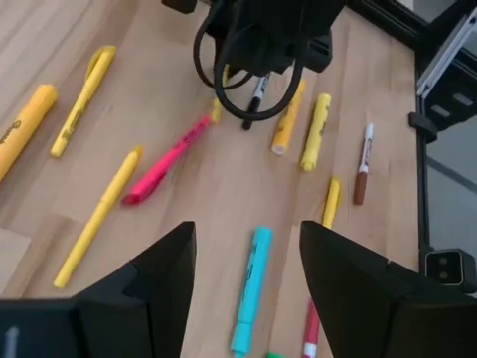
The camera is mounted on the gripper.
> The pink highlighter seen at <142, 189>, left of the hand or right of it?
left
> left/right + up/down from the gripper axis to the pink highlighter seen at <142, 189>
84 mm to the left and 53 mm down
